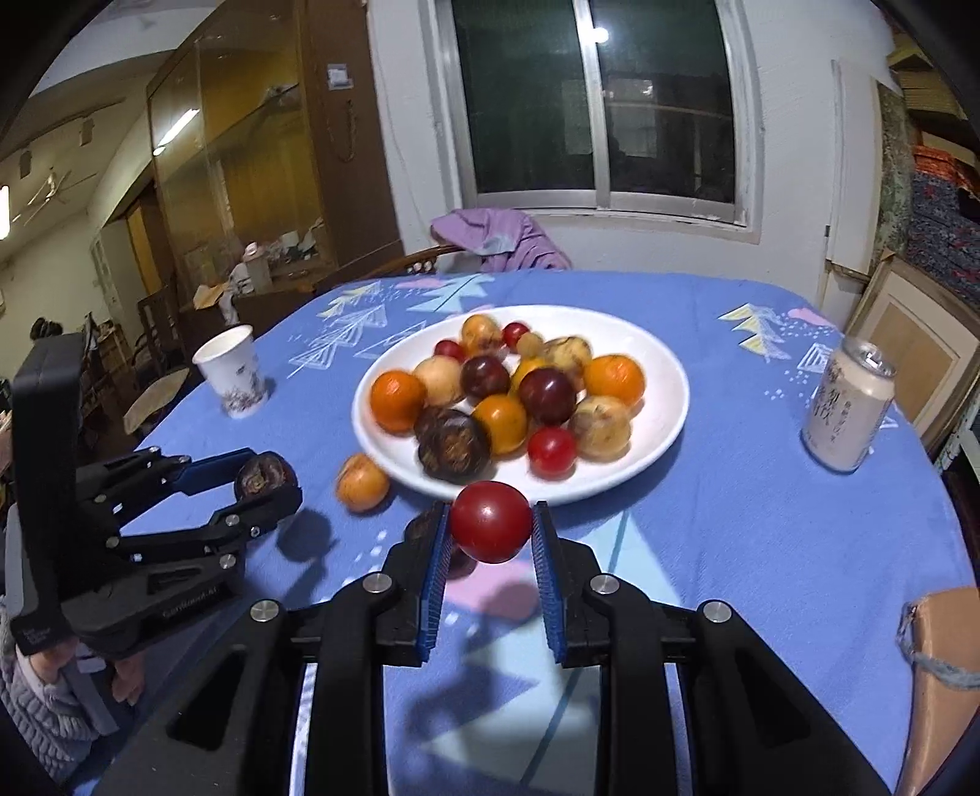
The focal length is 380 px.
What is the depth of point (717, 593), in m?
0.161
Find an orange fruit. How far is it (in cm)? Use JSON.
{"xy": [362, 481], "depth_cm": 22.0}
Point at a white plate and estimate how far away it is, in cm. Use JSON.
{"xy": [664, 392], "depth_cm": 26.8}
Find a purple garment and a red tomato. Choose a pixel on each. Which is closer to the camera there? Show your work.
Purple garment: pixel (496, 239), depth ≈ 103.1 cm
Red tomato: pixel (490, 529), depth ≈ 11.5 cm
Comparison: 11.5 < 103.1
Answer: red tomato
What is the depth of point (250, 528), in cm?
14.5
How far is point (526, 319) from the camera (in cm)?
37.8
